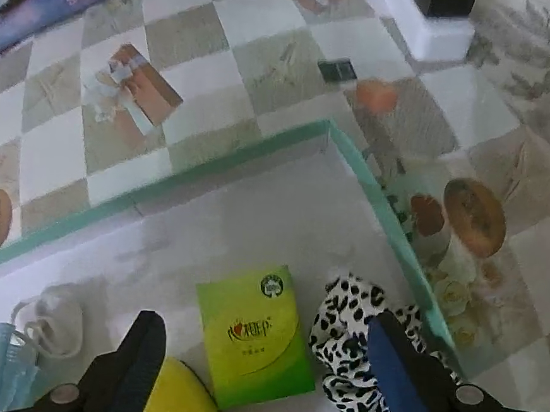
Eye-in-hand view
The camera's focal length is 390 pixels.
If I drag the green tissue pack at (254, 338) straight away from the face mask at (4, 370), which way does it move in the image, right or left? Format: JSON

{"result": "right"}

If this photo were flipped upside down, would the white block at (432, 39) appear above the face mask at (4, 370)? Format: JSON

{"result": "no"}

